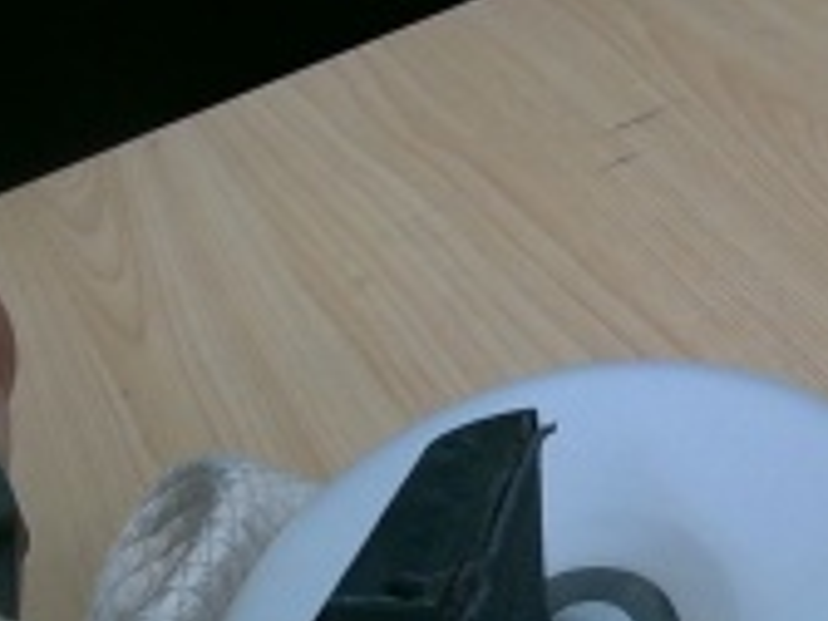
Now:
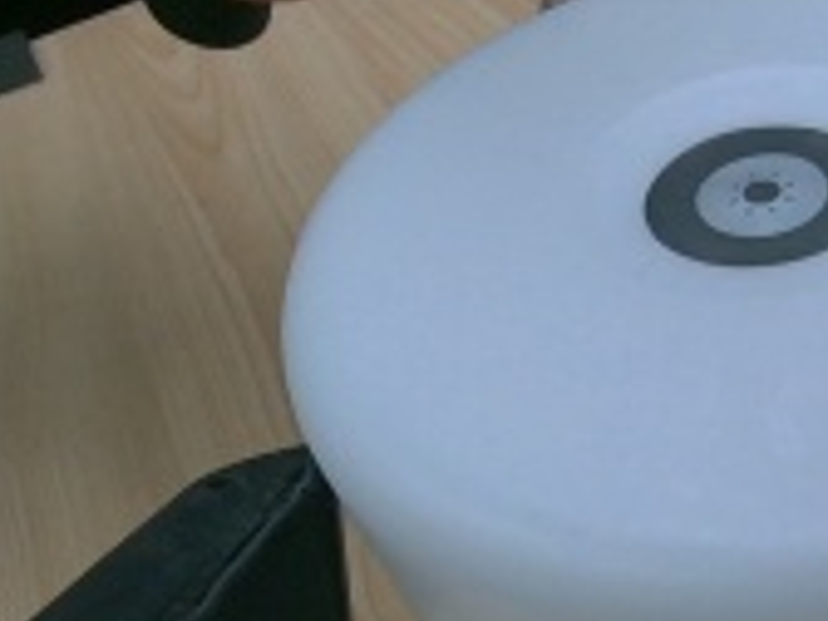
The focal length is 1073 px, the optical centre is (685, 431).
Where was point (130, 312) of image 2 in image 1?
[56, 513]
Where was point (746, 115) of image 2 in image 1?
[572, 554]
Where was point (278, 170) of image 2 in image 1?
[199, 357]
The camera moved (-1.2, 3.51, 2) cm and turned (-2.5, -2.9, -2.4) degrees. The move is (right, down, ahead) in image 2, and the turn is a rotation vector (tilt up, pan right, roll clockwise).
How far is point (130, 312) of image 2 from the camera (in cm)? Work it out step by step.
Same point in image 1: (56, 513)
Lens distortion: small
With the camera's turn undone = (56, 513) rotated by (2.5, 2.9, 2.4) degrees = (126, 440)
Shift in y = 440 − 312 = 128 px
Pixels from centre = 440 − 431 = 9 px
Depth = (focal length × move down − pixels from centre × move ahead) / shift = (1073 × 3.51 − 9 × 2) / 128 = (3766.23 − 18) / 128 = 3748.23 / 128 = 29.3 cm
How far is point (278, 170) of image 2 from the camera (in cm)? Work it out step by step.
Same point in image 1: (199, 357)
Lens distortion: small
With the camera's turn undone = (199, 357) rotated by (2.5, 2.9, 2.4) degrees = (266, 293)
Shift in y = 293 − 170 = 123 px
Pixels from centre = 293 − 431 = -138 px
Depth = (focal length × move down − pixels from centre × move ahead) / shift = (1073 × 3.51 − (-138) × 2) / 123 = (3766.23 − (-276)) / 123 = 4042.23 / 123 = 32.9 cm
